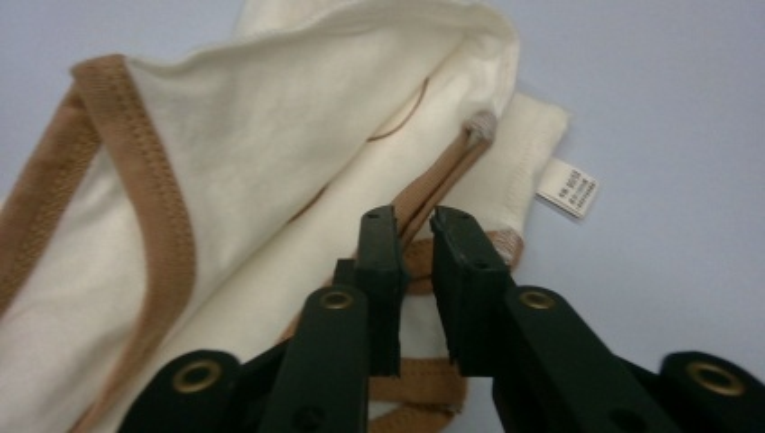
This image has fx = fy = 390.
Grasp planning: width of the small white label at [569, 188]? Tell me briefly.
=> About 19 mm, judging by the image.
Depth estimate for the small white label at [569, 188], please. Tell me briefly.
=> It's roughly 147 mm from the lens.
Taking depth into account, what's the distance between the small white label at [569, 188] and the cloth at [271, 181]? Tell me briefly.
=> approx 108 mm
